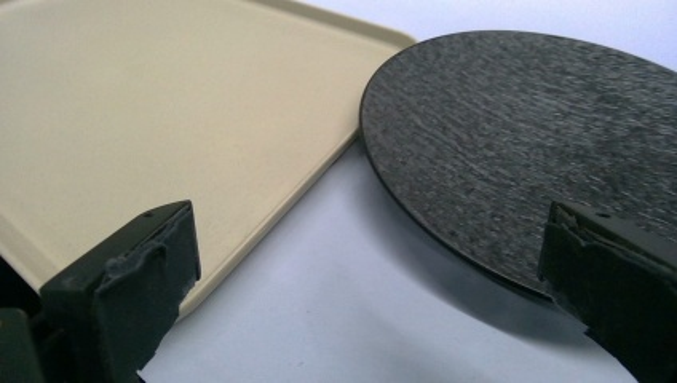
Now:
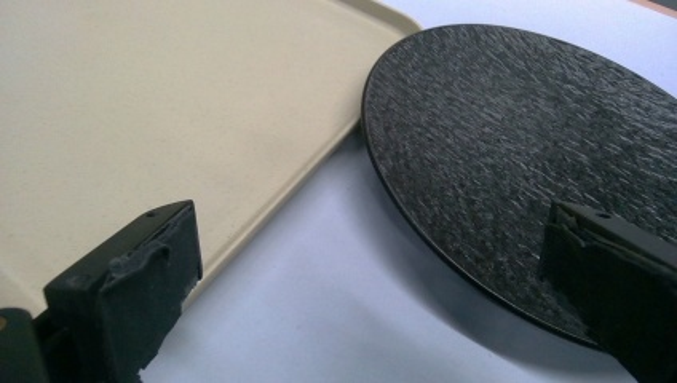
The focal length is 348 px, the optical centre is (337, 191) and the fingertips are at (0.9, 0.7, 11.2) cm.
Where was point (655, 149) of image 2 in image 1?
[665, 126]
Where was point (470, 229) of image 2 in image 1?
[468, 214]
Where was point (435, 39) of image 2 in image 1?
[429, 49]
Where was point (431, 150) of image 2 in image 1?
[429, 148]
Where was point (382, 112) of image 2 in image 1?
[379, 118]
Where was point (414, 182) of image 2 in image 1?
[411, 177]
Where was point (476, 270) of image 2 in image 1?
[472, 249]
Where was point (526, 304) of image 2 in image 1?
[520, 275]
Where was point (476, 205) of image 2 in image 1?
[476, 194]
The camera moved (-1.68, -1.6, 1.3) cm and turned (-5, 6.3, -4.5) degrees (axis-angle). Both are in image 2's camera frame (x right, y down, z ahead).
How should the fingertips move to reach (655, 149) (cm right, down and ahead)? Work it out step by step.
Match in image 1: (665, 126)
Lens distortion: small
With the camera's turn undone = (665, 126) rotated by (5, -6.3, 4.5) degrees = (608, 124)
Disparity in x = 608 − 655 = -47 px
Pixels from centre = 608 − 337 = 271 px
Depth = (focal length × move right − pixels from centre × move ahead) ÷ disparity = (348 × (-1.68) − 271 × 1.3) ÷ (-47) = (-584.64 − 352.3) ÷ (-47) = -936.94 ÷ (-47) = 19.9 cm
Right of the camera = (x − centre x) × depth ÷ focal length = (655 − 337) × 19.9 ÷ 348 = 18.2 cm
Down from the camera = (y − centre y) × depth ÷ focal length = (149 − 191) × 19.9 ÷ 348 = -2.4 cm
Offset = (right, down, depth) − fingertips = (18.2, -2.4, 19.9) − (0.9, 0.7, 11.2) = (17.3, -3.1, 8.7) cm
Between the fingers? no
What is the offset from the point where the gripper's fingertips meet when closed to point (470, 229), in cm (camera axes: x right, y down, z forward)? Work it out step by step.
Match in image 1: (468, 214)
Lens distortion: small
With the camera's turn undone = (468, 214) rotated by (5, -6.3, 4.5) degrees = (425, 192)
Disparity in x = 425 − 470 = -45 px
Pixels from centre = 425 − 337 = 88 px
Depth = (focal length × move right − pixels from centre × move ahead) ÷ disparity = (348 × (-1.68) − 88 × 1.3) ÷ (-45) = (-584.64 − 114.4) ÷ (-45) = -699.04 ÷ (-45) = 15.5 cm
Right of the camera = (x − centre x) × depth ÷ focal length = (470 − 337) × 15.5 ÷ 348 = 5.9 cm
Down from the camera = (y − centre y) × depth ÷ focal length = (229 − 191) × 15.5 ÷ 348 = 1.7 cm
Offset = (right, down, depth) − fingertips = (5.9, 1.7, 15.5) − (0.9, 0.7, 11.2) = (5.0, 1.0, 4.3) cm
Between the fingers? no
